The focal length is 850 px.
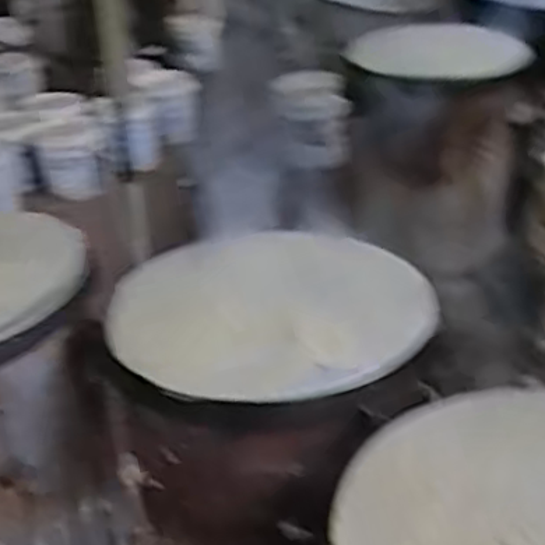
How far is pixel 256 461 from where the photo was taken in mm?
866

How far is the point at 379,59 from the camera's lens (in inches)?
71.62

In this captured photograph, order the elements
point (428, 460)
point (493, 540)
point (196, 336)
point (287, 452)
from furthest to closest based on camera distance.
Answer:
point (196, 336)
point (287, 452)
point (428, 460)
point (493, 540)

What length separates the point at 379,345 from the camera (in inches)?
34.31

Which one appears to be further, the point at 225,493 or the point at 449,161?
the point at 449,161

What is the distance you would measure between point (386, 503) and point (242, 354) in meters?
0.272

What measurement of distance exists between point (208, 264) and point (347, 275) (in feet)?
0.598

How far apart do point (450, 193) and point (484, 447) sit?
123.8cm

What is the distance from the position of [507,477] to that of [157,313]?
0.485m

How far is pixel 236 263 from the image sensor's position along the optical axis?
1056 millimetres

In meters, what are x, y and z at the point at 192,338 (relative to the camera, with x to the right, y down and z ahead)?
(-0.091, 0.076, 0.952)

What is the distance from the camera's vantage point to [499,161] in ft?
6.009

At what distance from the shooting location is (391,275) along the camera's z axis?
3.103ft

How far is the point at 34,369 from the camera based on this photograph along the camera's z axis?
99.0 centimetres

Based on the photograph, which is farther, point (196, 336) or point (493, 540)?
point (196, 336)

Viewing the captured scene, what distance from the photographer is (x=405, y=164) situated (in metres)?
1.888

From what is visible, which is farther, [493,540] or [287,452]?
[287,452]

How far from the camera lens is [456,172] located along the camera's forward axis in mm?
1862

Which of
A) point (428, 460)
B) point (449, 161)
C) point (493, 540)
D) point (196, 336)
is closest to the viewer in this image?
point (493, 540)

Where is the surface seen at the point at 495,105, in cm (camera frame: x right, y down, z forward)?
(46.2, -34.4, 177.5)

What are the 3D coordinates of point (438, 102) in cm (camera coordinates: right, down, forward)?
(35.1, -35.8, 181.6)

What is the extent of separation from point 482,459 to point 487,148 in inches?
48.47

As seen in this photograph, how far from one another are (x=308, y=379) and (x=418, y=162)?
1128 millimetres
